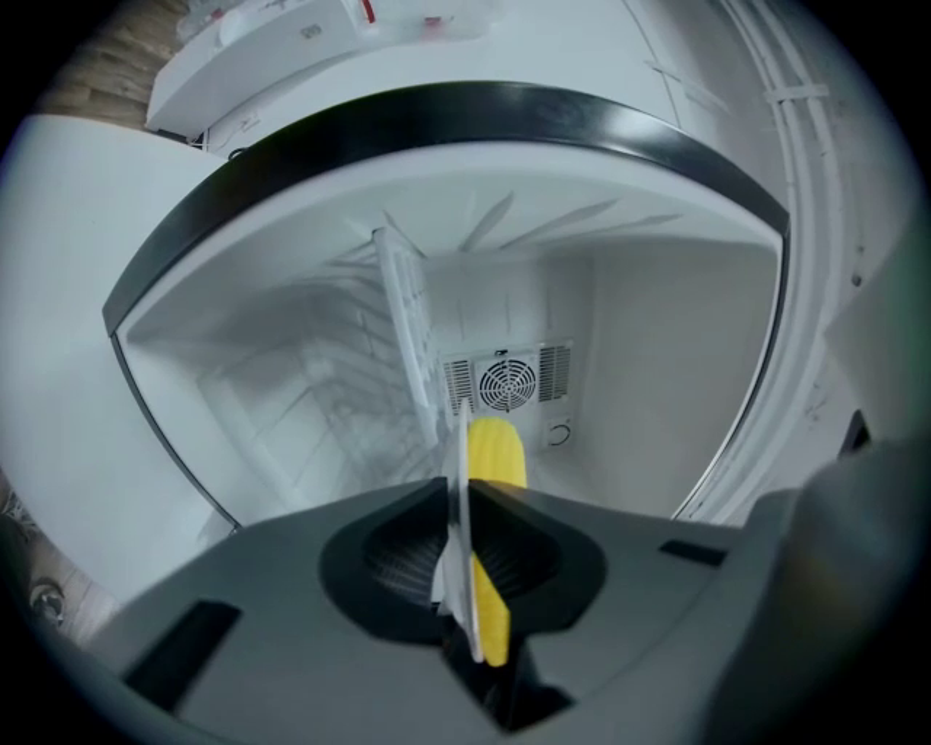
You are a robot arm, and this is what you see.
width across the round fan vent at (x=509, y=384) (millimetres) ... 84
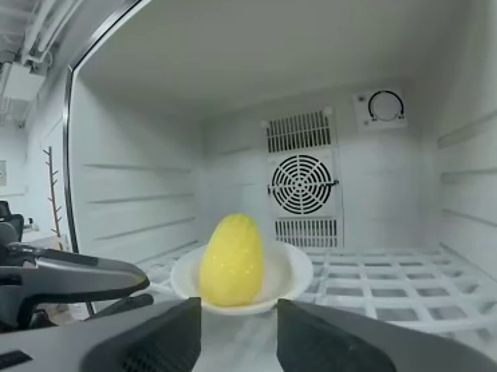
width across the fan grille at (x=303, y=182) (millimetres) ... 81
